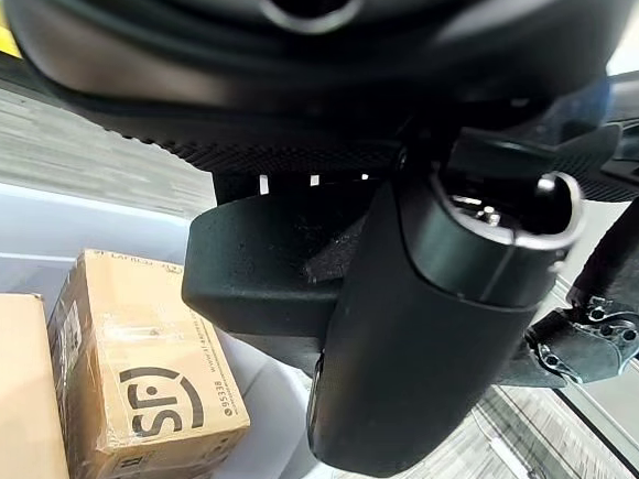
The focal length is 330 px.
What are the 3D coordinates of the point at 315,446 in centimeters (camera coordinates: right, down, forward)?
(-0.1, 6.3, 9.9)

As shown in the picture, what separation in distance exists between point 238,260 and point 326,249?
0.083 ft

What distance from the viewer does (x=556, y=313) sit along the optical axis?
5.93 inches

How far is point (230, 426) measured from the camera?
0.30 meters

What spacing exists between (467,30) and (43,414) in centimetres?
35.4

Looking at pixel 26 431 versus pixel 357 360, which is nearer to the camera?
pixel 357 360

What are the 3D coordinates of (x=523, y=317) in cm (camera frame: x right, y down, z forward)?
(3.8, 1.5, 6.2)

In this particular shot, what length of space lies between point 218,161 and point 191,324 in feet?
1.10

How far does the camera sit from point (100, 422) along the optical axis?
0.784 ft

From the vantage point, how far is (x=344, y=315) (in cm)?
7.7

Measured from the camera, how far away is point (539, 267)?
0.185 ft

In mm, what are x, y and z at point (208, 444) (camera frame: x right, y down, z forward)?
(-97, 180, 289)

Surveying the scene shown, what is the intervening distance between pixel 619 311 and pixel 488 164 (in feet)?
0.43

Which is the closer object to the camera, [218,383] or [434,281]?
[434,281]

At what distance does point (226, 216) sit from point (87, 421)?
0.836ft

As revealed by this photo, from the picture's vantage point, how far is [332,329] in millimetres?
82

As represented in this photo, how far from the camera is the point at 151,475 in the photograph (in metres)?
0.26

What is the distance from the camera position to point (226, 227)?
96 mm

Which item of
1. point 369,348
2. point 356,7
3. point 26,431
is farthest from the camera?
point 26,431

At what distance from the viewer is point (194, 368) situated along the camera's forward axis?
1.048 feet

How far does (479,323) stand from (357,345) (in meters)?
0.03

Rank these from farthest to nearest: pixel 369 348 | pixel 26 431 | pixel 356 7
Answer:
pixel 26 431
pixel 369 348
pixel 356 7

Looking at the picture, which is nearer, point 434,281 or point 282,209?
point 434,281
